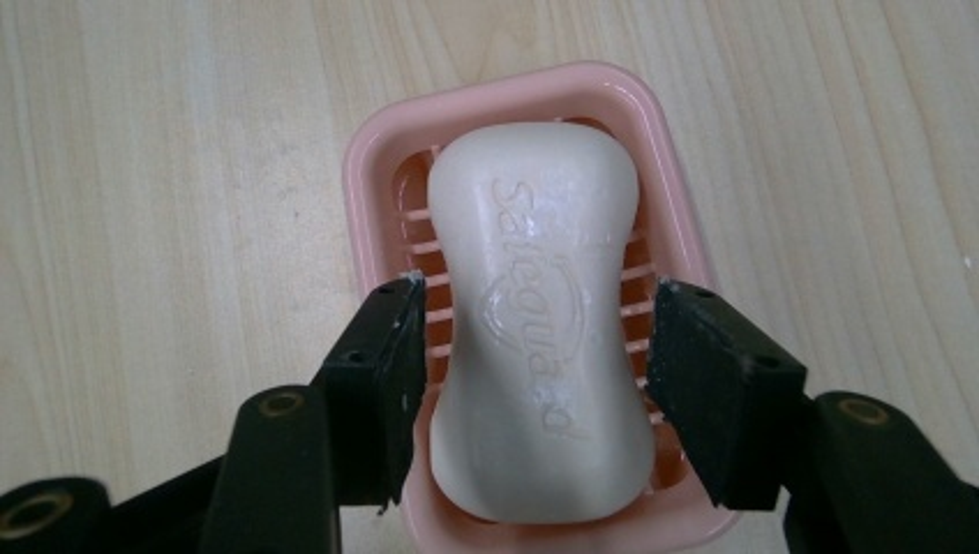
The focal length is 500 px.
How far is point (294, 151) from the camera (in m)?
0.166
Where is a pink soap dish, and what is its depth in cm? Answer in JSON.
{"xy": [585, 93], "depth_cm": 12.9}
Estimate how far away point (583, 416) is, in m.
0.104
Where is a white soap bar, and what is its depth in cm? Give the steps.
Position in the image: (541, 432)
Opposite edges: (541, 123), (541, 522)
Apparent size = 522 - 123 = 399 px
True size ≈ 9.0 cm
Distance from the camera = focal length · true size / apparent size = 500 · 9.0 / 399 = 11.3 cm
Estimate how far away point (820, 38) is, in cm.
16.0
